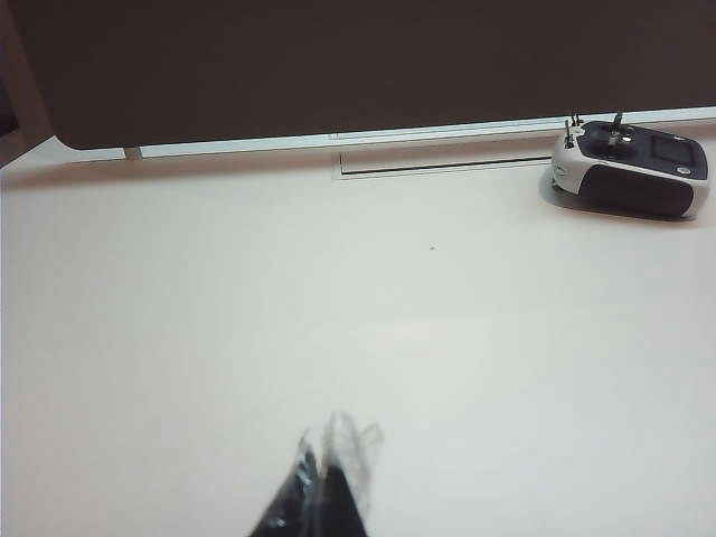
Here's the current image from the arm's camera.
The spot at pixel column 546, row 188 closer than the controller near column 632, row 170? Nope
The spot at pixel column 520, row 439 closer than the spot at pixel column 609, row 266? Yep
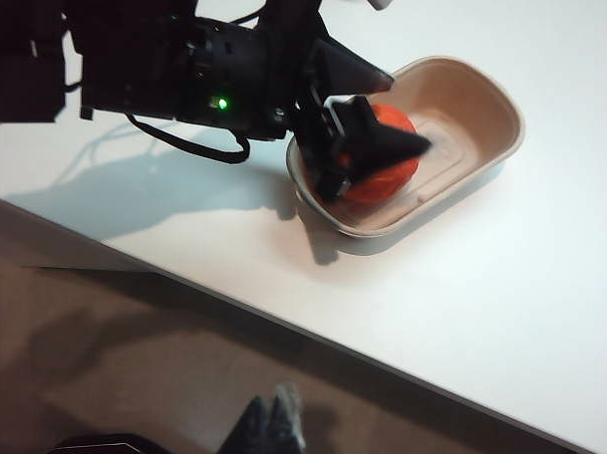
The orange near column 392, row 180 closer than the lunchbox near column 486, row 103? Yep
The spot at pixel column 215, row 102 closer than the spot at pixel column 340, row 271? Yep
